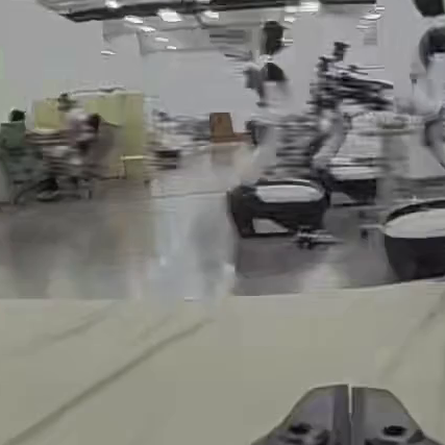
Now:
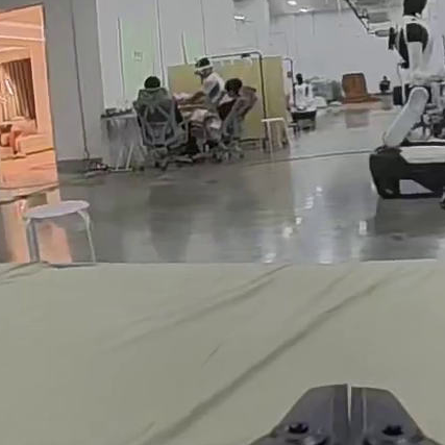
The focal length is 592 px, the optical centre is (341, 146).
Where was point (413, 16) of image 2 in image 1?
[271, 55]
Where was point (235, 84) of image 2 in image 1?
[95, 120]
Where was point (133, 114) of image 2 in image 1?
out of view
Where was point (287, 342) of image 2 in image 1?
[108, 377]
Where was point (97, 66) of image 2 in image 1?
out of view
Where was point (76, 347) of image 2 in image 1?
out of view
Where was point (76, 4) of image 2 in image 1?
out of view
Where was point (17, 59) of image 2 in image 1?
out of view
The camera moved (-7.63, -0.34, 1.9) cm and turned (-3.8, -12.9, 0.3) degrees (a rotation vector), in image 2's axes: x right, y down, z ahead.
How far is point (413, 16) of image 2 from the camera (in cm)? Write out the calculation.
Match in image 1: (271, 55)
Lens distortion: small
Corrected for the turn = (271, 55) rotated by (3.8, 12.9, -0.3) degrees = (404, 14)
Shift in x = 404 - 413 = -9 px, too small to triangulate
Depth ≈ 434.5 cm
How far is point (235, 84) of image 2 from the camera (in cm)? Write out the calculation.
Match in image 1: (95, 120)
Lens distortion: too large to triangulate
Depth ≈ 782.1 cm
